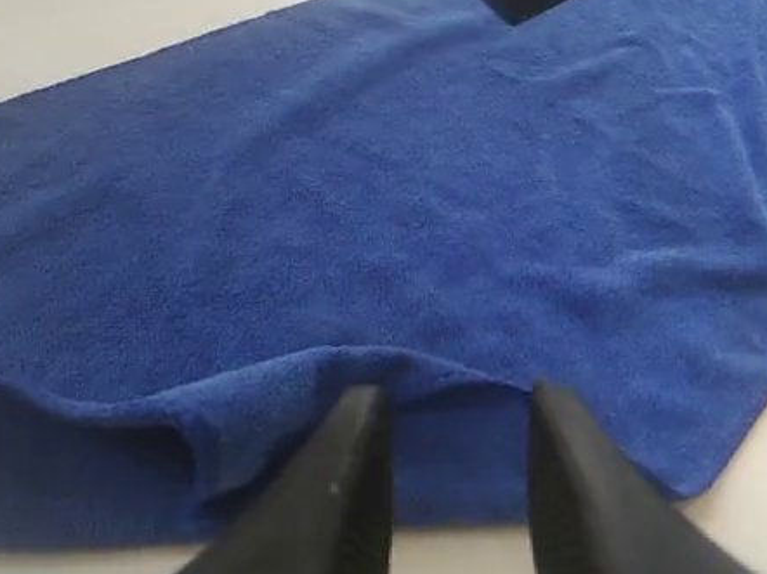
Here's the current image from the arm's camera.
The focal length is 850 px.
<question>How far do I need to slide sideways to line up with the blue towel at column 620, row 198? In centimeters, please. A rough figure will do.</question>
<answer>Around 8 cm to the right.</answer>
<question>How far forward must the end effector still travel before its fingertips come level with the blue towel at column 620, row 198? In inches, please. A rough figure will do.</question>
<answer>Around 10 in to go.</answer>
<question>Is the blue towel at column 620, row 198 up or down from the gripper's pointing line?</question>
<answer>Go down.</answer>
